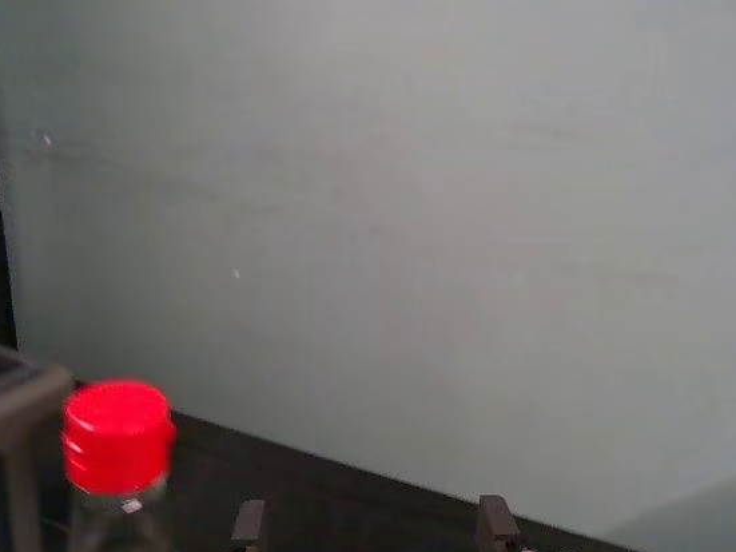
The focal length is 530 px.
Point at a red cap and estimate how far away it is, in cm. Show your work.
Pixel: (118, 427)
Endpoints: (118, 381), (118, 493)
Size in pixels = 493 - 381 = 112 px
Real size ~ 3.4 cm
Distance from the camera = focal length * real size / size in pixels = 530 * 3.4 / 112 = 16.1 cm
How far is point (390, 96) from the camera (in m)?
0.615
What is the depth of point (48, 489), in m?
0.363
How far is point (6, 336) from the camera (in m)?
0.878
